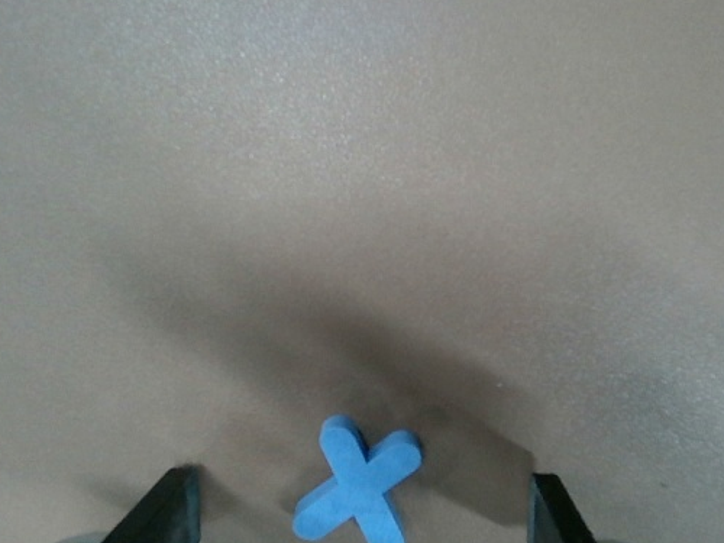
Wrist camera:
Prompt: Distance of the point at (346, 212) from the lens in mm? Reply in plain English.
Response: Maybe 139 millimeters.

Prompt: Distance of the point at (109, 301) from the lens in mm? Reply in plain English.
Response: Maybe 144 millimeters.

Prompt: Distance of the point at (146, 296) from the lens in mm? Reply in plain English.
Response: Maybe 144 millimeters.

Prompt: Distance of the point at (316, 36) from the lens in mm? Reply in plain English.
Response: Maybe 134 millimeters.

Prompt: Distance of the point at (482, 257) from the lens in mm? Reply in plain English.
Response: Maybe 139 millimeters.

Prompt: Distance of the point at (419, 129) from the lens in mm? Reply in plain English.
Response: Maybe 136 millimeters.

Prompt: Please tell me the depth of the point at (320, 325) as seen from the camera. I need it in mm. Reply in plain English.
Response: Depth: 143 millimeters.

